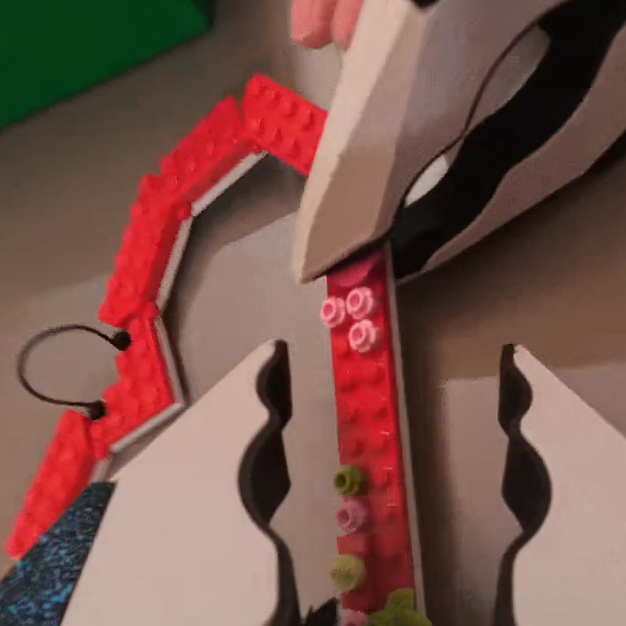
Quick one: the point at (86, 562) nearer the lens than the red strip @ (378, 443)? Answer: Yes.
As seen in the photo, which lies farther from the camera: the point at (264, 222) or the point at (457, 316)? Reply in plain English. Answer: Looking at the point at (264, 222) and the point at (457, 316), the one further back is the point at (264, 222).
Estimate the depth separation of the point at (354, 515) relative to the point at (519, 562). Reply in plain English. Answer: The camera's distance to the point at (354, 515) is greater than its distance to the point at (519, 562) by 5.3 centimeters.
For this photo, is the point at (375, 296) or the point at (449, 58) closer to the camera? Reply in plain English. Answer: From the camera's viewpoint, the closer of the point at (375, 296) and the point at (449, 58) is the point at (449, 58).
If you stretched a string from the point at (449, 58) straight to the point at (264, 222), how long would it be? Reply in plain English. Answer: Straight-line distance, the point at (449, 58) to the point at (264, 222): 9.7 centimeters.
